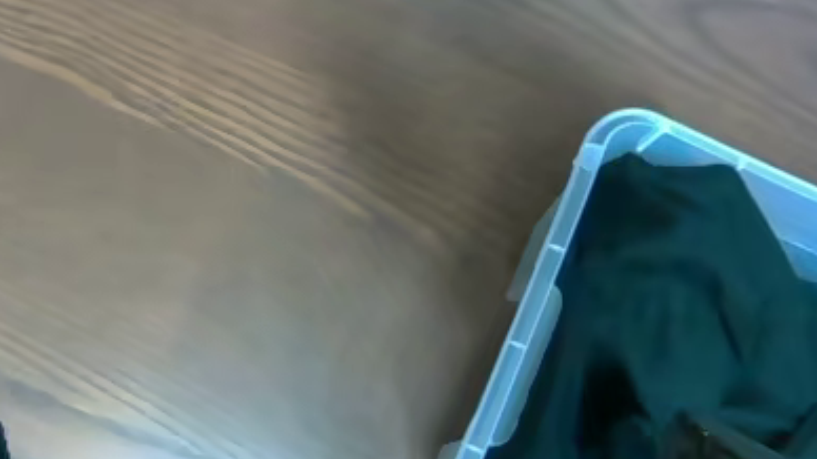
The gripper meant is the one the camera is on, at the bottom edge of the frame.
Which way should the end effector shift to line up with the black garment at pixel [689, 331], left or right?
Right.
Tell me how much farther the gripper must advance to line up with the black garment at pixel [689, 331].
~8.3 inches.
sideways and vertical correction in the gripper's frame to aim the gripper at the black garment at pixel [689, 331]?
Right by 7.4 inches; down by 5.3 inches.
